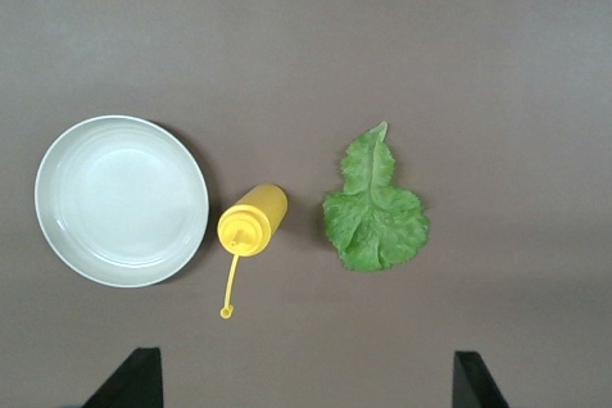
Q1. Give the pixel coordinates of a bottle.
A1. x=248, y=227

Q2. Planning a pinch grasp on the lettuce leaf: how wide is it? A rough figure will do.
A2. 96 mm

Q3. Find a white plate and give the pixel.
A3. x=121, y=200

